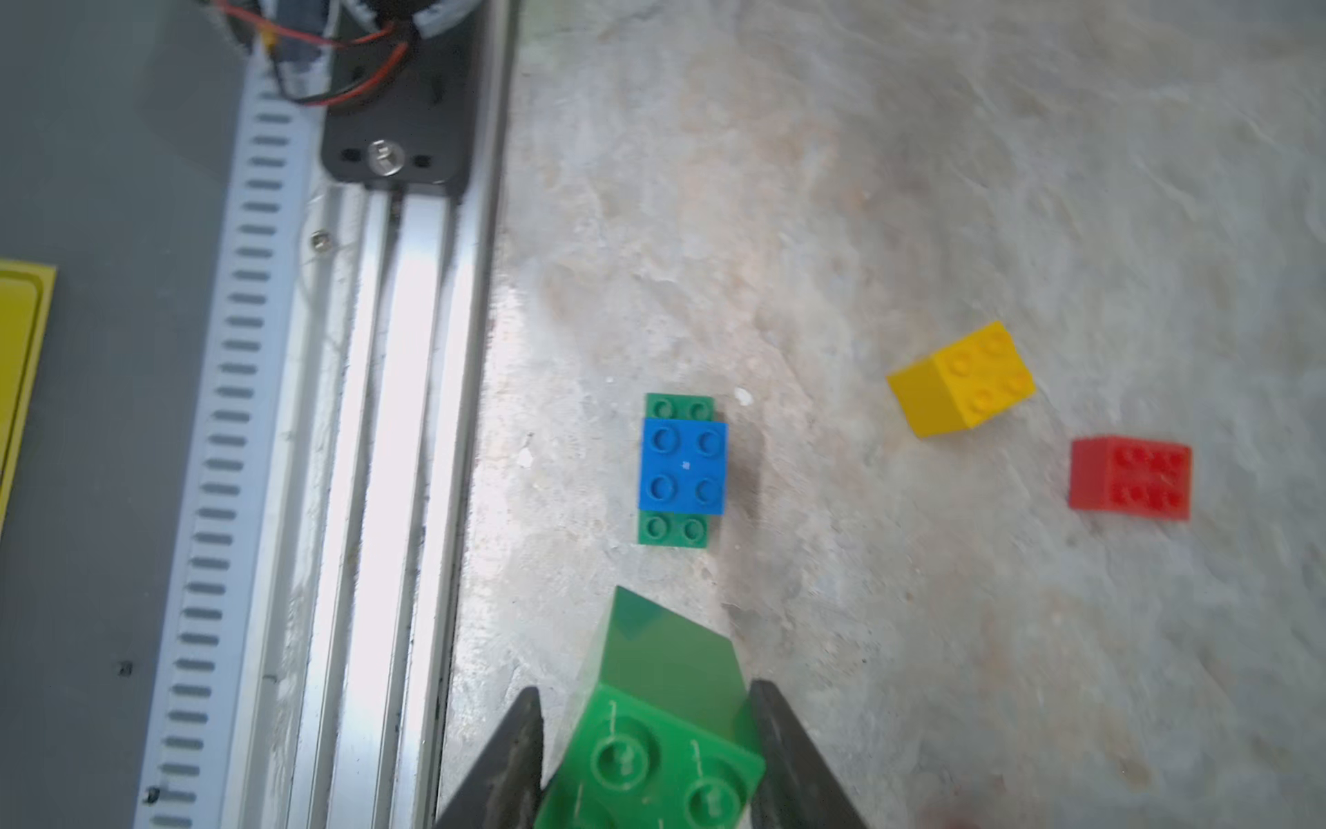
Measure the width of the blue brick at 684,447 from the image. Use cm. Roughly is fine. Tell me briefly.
The blue brick at 684,447 has a width of 3 centimetres.

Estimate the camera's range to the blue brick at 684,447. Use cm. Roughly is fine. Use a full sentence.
The camera sees the blue brick at 684,447 at a depth of 18 centimetres.

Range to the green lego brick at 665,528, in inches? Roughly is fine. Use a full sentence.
Looking through the camera, the green lego brick at 665,528 is about 8 inches away.

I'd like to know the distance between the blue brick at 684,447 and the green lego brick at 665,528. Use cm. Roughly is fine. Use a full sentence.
Taking depth into account, the blue brick at 684,447 and the green lego brick at 665,528 are 4 centimetres apart.

